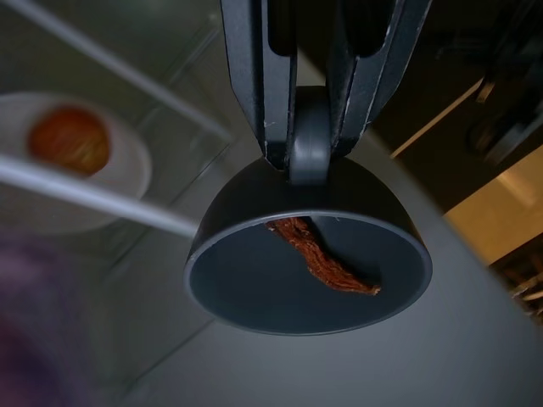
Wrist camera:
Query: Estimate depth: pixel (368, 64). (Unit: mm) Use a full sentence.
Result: Along the camera's viewing axis, pixel (368, 64) is 65 millimetres out.
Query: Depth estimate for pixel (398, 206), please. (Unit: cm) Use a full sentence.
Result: The estimated depth of pixel (398, 206) from the camera is 10.5 centimetres.
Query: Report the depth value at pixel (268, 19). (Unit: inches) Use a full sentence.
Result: In this image, the depth of pixel (268, 19) is roughly 2.4 inches.
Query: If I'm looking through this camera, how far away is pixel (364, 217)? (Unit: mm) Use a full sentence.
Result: From the viewpoint of this photo, pixel (364, 217) is 86 millimetres away.
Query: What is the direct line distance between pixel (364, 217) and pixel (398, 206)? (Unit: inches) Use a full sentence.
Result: Measured in 3D, the distance from pixel (364, 217) to pixel (398, 206) is 1.0 inches.
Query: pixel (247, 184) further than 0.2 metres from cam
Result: No
